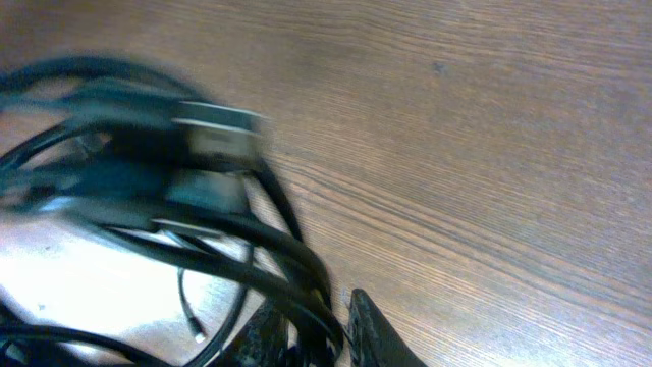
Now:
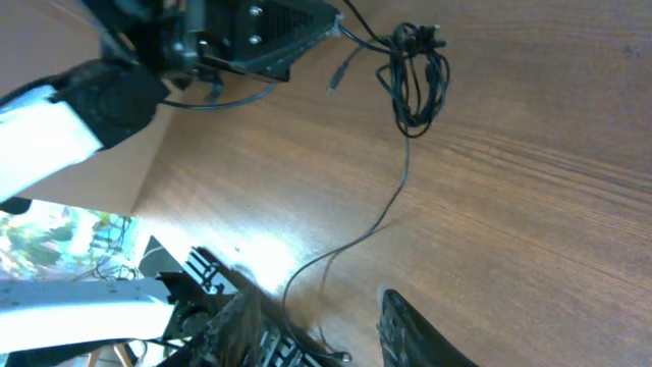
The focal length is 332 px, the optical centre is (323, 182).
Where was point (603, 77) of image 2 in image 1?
[415, 98]
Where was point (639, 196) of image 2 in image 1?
[445, 241]
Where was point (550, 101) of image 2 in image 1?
[366, 124]
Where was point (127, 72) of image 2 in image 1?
moved
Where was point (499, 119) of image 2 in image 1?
[316, 144]
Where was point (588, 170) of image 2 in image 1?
[401, 211]
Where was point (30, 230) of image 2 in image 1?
out of view
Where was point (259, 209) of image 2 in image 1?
[60, 252]
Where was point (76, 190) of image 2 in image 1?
out of view
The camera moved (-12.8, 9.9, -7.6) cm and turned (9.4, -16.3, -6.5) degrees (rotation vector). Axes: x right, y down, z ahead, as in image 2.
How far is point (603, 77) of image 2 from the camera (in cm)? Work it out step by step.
Match in image 1: (415, 98)
Lens distortion: small
Without the rotation = (415, 98) rotated by (-9.4, 16.3, 6.5) degrees = (532, 165)
Parallax in y = 165 - 77 = 88 px
Pixels from centre = 165 - 182 = -17 px
Depth = (focal length * move down - pixels from centre * move ahead) / parallax = (332 * 9.9 - (-17) * (-7.6)) / 88 = (3286.8 - 129.2) / 88 = 3157.6 / 88 = 35.9 cm
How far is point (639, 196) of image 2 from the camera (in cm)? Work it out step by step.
Match in image 1: (445, 241)
Lens distortion: small
Without the rotation = (445, 241) rotated by (-9.4, 16.3, 6.5) degrees = (566, 338)
Parallax in y = 338 - 196 = 142 px
Pixels from centre = 338 - 182 = 156 px
Depth = (focal length * move down - pixels from centre * move ahead) / parallax = (332 * 9.9 - 156 * (-7.6)) / 142 = (3286.8 - (-1185.6)) / 142 = 4472.4 / 142 = 31.5 cm
